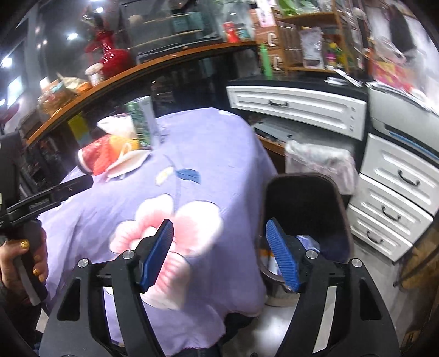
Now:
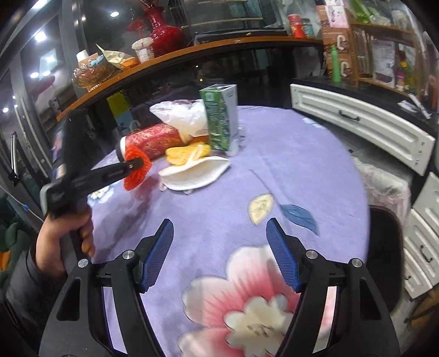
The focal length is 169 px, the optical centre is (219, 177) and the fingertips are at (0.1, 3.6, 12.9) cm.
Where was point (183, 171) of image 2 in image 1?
[119, 164]
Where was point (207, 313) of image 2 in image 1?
[120, 243]
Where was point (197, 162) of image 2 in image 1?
[126, 155]
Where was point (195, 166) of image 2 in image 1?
[125, 159]
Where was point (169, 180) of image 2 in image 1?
[111, 173]
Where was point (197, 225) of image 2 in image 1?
[123, 195]
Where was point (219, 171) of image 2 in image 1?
[142, 159]
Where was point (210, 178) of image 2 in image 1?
[135, 165]
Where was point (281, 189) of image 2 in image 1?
[181, 161]
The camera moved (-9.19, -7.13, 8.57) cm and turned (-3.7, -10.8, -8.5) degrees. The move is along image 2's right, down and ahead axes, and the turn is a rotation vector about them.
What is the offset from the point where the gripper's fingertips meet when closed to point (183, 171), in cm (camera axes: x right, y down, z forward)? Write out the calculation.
Match in image 1: (119, 164)
Lens distortion: too large to triangulate
Estimated depth: about 24.9 cm
Right of the camera = (x - centre x) * depth / focal length = (183 - 219) * 24.9 / 169 = -5.3 cm
Down from the camera = (y - centre y) * depth / focal length = (171 - 177) * 24.9 / 169 = -0.9 cm
From the fingertips = (right, down, depth) - fingertips = (-5.3, -0.9, 24.9) - (0.1, 3.6, 12.9) = (-5.4, -4.5, 12.0) cm
If I closed now, would that point be between the fingertips? no
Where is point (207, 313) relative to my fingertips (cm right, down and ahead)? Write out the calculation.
Match in image 1: (120, 243)
Lens distortion: too large to triangulate
Estimated depth: about 12.1 cm
Right of the camera: about -1.1 cm
Down from the camera: about 12.8 cm
From the fingertips = (right, down, depth) - fingertips = (-1.1, 12.8, 12.1) - (0.1, 3.6, 12.9) = (-1.2, 9.2, -0.8) cm
If I closed now, would that point be between the fingertips? no
